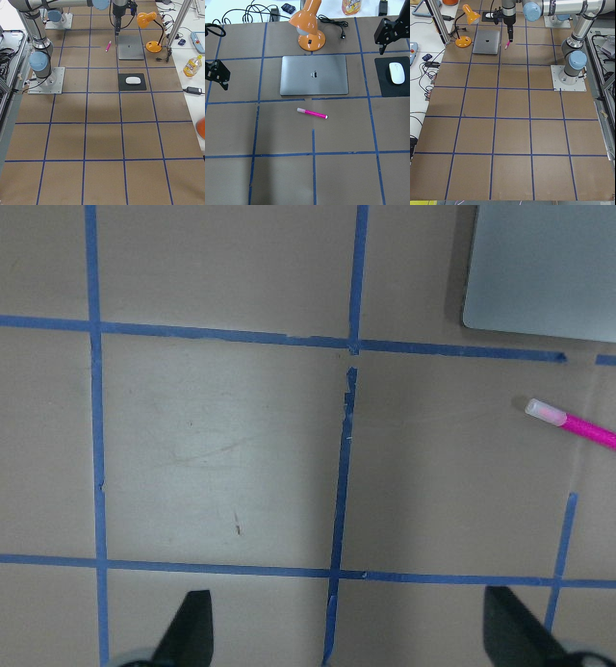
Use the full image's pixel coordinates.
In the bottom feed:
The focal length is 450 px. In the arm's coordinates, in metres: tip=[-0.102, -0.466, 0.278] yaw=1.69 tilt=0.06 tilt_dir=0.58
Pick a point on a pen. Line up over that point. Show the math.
Pen: pixel (576, 421)
Going straight down, the gripper lands at: (316, 447)
Offset right in the image: about 0.256 m
Offset up in the image: about 0.020 m
Image right, in the arm's axes = (cos(yaw), sin(yaw)) = (cos(1.69), sin(1.69)) = (-0.119, 0.993)
Image up, in the arm's axes = (-sin(yaw), cos(yaw)) = (-0.993, -0.119)
Move = offset right * image right + offset up * image up = 0.256 * (-0.119, 0.993) + 0.020 * (-0.993, -0.119) = (-0.050, 0.252) m
New position = tip + move = (-0.102, -0.466) + (-0.050, 0.252) = (-0.152, -0.214) m
Length of the move = sqrt((-0.050)^2 + 0.252^2) = 0.257 m
Lined up before moving (within 0.02 m)? 0.257 >= 0.02, so no
